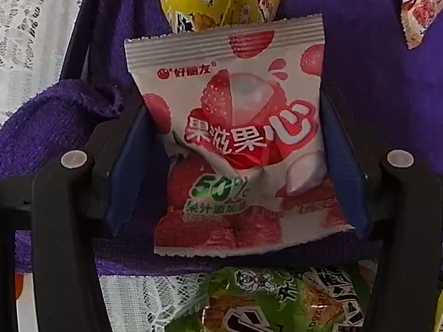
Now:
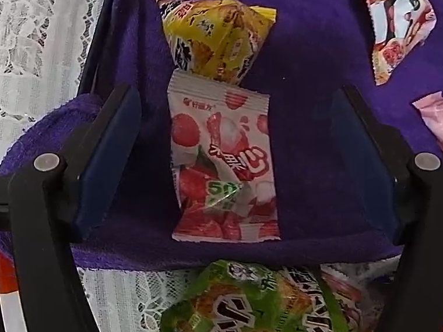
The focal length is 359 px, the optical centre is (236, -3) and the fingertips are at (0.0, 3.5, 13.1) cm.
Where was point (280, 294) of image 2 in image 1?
[303, 304]
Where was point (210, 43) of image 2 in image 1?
[213, 14]
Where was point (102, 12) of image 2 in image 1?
out of view
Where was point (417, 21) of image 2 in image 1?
out of view
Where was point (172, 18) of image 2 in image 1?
out of view
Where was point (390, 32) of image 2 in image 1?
out of view
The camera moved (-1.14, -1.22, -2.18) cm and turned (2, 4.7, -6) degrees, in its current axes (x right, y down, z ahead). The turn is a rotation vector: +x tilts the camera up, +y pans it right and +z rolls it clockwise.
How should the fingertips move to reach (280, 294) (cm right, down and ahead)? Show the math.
Same point in image 1: (303, 304)
Lens distortion: too large to triangulate
Estimated depth: about 9.3 cm
Right of the camera: about 1.5 cm
Down from the camera: about 10.4 cm
From the fingertips = (right, down, depth) - fingertips = (1.5, 10.4, 9.3) - (0.0, 3.5, 13.1) = (1.5, 6.9, -3.8) cm
Between the fingers? no
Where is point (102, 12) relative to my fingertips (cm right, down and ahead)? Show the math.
Same point in image 1: out of view, so can't triangulate
Estimated depth: about 15.9 cm
Right of the camera: about -6.3 cm
Down from the camera: about 0.7 cm
From the fingertips = (right, down, depth) - fingertips = (-6.3, 0.7, 15.9) - (0.0, 3.5, 13.1) = (-6.3, -2.8, 2.8) cm
Between the fingers? no
